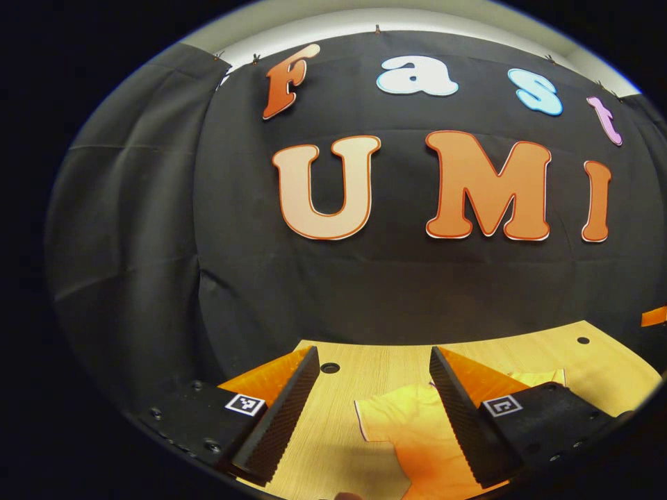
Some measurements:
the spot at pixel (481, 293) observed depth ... 0.519 m
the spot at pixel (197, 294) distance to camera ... 0.627 m
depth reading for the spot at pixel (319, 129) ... 0.547 m
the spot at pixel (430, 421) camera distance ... 0.300 m
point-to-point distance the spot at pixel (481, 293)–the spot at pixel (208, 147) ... 1.016 m
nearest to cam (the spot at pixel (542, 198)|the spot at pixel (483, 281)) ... The spot at pixel (542, 198)
